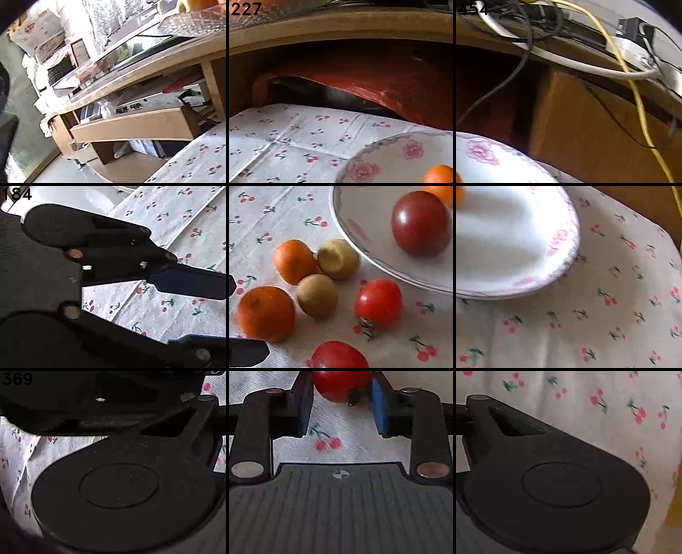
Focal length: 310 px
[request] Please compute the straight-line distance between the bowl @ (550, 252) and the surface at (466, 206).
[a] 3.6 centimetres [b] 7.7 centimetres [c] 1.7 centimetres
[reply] b
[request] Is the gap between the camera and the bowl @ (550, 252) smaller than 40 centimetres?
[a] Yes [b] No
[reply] a
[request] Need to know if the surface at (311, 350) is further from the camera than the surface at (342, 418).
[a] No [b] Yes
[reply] b
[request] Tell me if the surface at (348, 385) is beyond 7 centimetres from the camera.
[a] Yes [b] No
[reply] a
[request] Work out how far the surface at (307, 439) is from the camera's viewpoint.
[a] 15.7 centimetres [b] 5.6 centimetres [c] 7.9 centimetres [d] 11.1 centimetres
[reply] a
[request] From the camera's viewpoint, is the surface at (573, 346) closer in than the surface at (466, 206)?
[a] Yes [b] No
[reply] a
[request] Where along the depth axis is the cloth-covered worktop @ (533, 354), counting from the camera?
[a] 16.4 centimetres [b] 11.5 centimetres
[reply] a
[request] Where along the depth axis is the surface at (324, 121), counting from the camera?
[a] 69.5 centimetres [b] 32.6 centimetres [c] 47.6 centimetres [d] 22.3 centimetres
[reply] b
